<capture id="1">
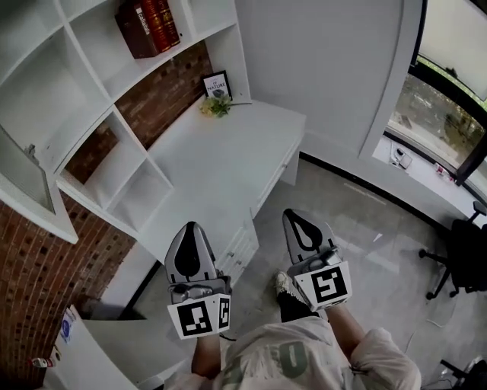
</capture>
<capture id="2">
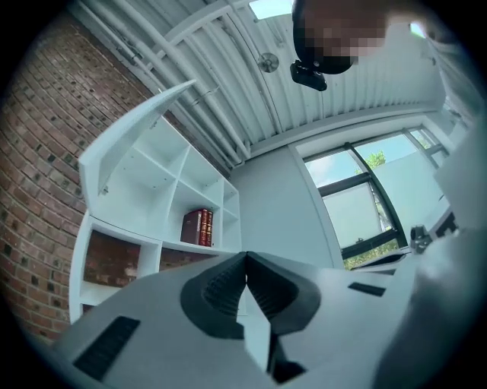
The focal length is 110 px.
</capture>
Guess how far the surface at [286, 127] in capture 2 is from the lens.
162 cm.
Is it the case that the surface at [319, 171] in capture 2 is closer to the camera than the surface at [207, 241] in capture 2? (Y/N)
N.
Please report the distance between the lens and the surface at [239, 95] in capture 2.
123 cm.
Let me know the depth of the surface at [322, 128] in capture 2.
138 cm.
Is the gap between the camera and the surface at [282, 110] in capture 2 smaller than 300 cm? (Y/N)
Y.
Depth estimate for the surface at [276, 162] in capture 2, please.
159 cm.
